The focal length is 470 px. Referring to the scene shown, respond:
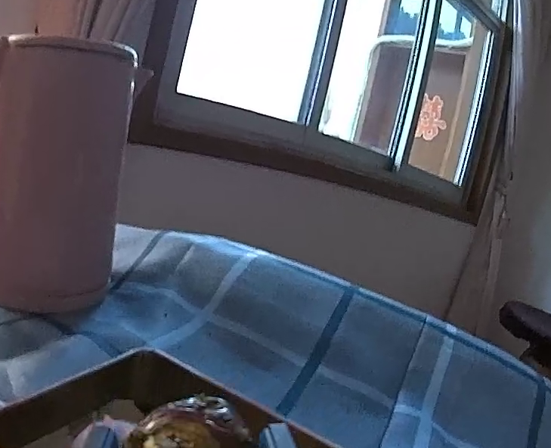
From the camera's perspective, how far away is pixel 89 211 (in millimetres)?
356

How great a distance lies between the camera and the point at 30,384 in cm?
23.7

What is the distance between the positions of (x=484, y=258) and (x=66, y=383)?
94.81 inches

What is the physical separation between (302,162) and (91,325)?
3.882ft

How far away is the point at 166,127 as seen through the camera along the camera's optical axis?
116.1cm

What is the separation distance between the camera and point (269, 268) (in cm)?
44.0

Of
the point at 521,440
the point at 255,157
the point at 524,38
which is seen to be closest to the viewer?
the point at 521,440

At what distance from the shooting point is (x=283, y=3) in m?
1.39

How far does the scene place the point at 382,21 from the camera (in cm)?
168.0

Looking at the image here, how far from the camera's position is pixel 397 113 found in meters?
1.87

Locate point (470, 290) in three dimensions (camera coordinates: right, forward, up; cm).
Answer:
(105.1, 230.4, -30.2)

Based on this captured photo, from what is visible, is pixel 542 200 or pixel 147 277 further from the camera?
pixel 542 200

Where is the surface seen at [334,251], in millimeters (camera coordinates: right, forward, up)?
(216, 1690, -96)

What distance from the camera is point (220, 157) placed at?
128.2 cm

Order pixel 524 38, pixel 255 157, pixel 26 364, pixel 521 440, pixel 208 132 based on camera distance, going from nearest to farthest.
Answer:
pixel 26 364 < pixel 521 440 < pixel 208 132 < pixel 255 157 < pixel 524 38

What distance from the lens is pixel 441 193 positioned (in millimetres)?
2123

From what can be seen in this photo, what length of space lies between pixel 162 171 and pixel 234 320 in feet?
2.86

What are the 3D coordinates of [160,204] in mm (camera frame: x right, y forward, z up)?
(-304, 1213, 55)

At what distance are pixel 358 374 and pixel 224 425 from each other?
10.51 inches

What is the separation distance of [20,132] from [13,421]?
0.768 ft

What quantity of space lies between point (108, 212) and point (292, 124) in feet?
3.84

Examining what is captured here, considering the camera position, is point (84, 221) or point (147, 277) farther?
point (147, 277)

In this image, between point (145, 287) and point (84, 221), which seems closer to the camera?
point (84, 221)
